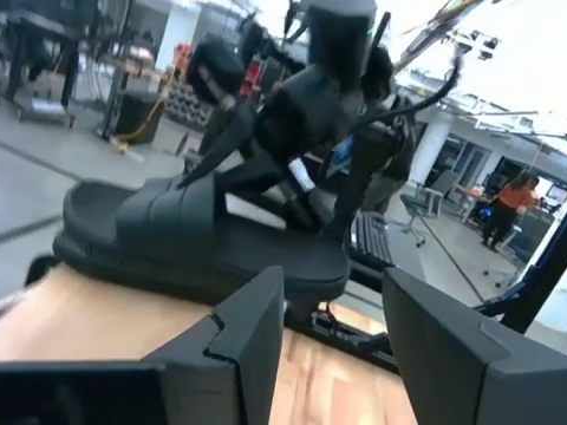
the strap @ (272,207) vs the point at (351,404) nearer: strap @ (272,207)
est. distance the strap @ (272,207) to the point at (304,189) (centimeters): 4.2
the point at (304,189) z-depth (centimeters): 34.7
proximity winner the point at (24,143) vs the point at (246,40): point at (246,40)
